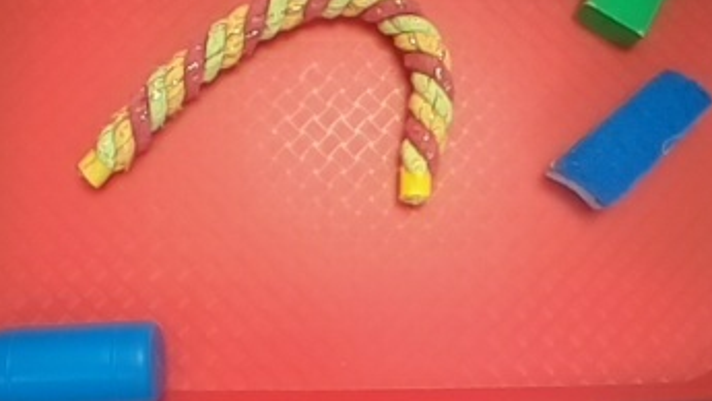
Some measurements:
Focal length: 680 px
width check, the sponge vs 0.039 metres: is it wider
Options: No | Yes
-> No
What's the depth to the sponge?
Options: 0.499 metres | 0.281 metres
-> 0.281 metres
